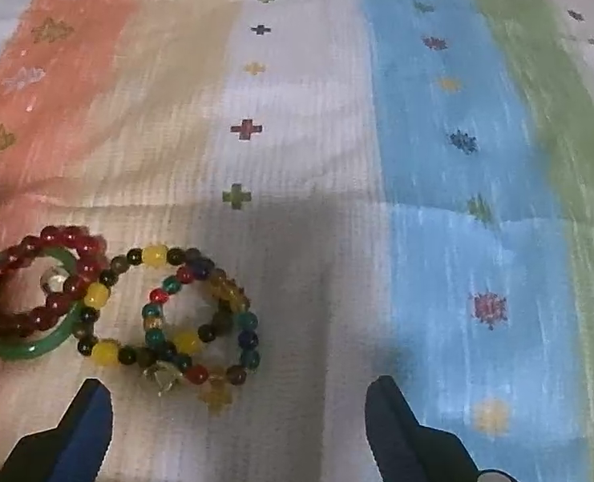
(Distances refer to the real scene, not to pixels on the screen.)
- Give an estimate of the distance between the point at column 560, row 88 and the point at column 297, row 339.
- 30.1 centimetres
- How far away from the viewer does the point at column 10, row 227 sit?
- 26.3 centimetres
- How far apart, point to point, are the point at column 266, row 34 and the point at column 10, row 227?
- 23.6 centimetres
